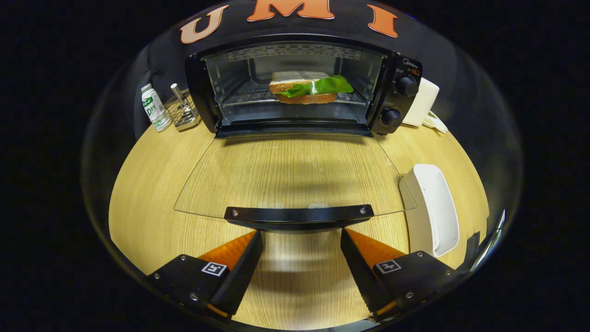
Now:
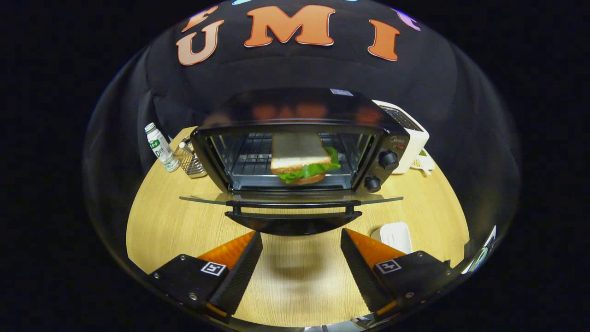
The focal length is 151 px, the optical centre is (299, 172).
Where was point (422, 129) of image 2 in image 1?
[430, 82]
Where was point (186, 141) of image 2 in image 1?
[179, 95]
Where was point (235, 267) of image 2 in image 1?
on the gripper
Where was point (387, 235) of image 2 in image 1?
[423, 176]
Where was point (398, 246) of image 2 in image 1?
[437, 192]
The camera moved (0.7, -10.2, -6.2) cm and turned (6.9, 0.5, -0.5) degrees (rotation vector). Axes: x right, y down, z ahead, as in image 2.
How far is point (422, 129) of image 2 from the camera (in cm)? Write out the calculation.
Match in image 1: (430, 82)
Lens distortion: too large to triangulate
Estimated depth ≈ 26.7 cm
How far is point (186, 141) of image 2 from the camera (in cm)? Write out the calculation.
Match in image 1: (179, 95)
Lens distortion: too large to triangulate
Estimated depth ≈ 32.9 cm
